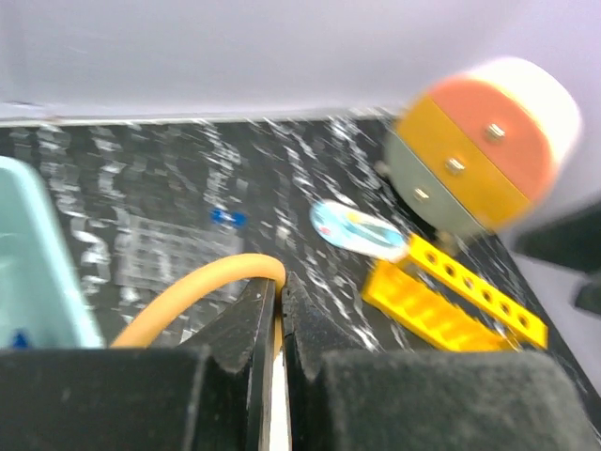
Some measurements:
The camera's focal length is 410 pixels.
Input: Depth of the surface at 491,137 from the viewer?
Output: 0.568 meters
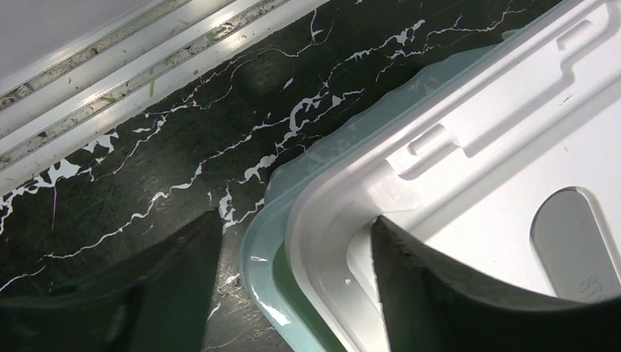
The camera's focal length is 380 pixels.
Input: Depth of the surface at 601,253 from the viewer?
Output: 0.176 meters
